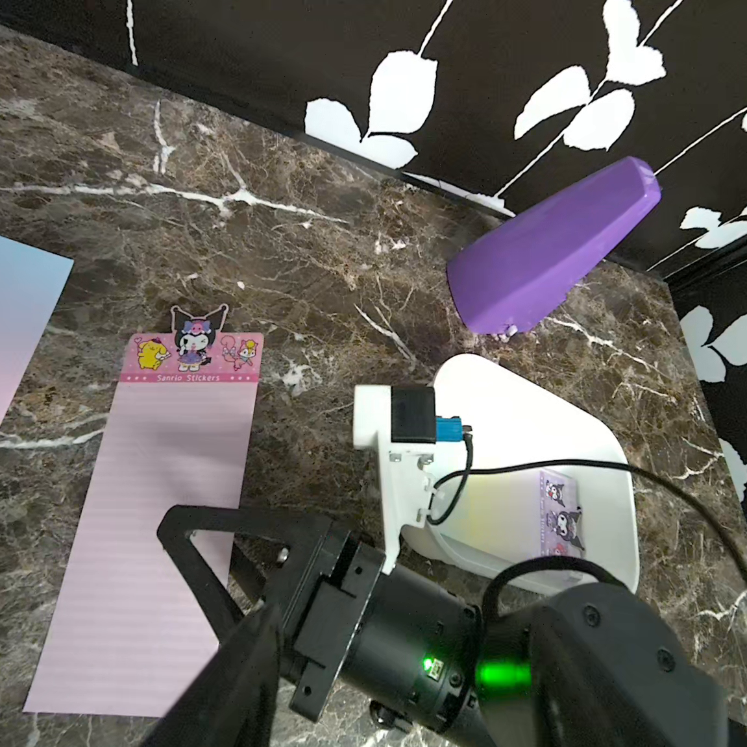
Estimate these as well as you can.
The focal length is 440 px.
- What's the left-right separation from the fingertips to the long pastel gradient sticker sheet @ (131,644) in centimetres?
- 15.2 cm to the left
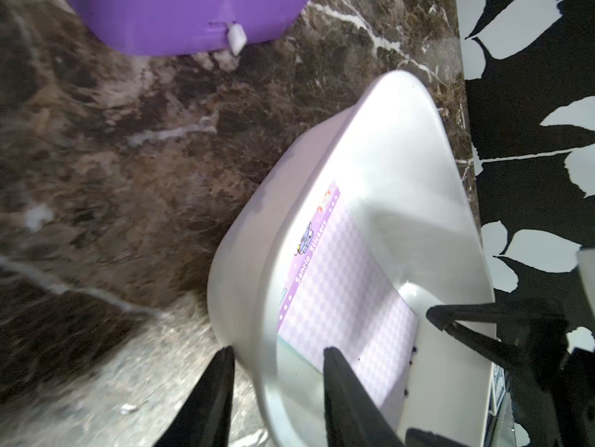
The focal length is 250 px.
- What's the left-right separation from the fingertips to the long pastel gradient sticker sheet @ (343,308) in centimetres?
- 5.1 cm to the right
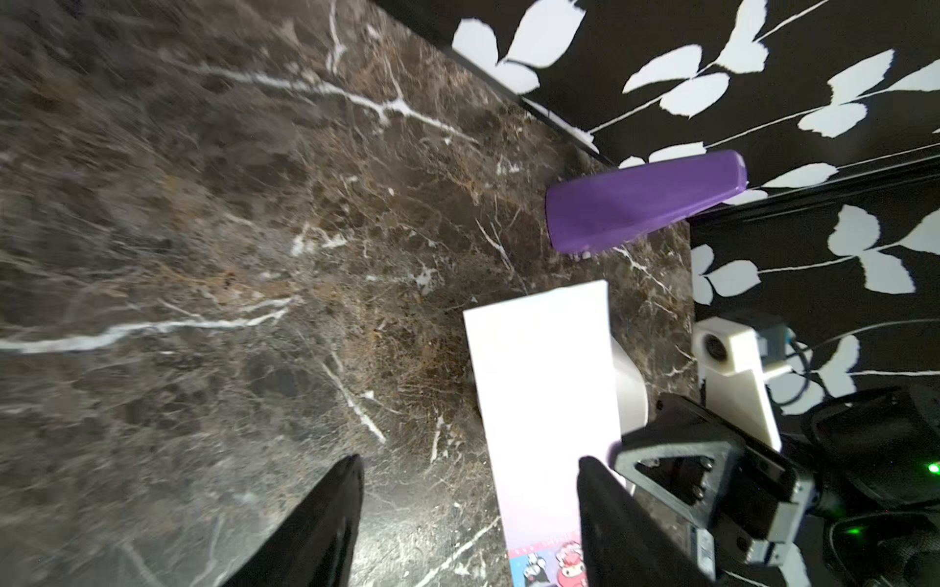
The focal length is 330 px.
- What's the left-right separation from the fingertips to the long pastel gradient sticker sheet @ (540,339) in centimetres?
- 4.9 cm to the right
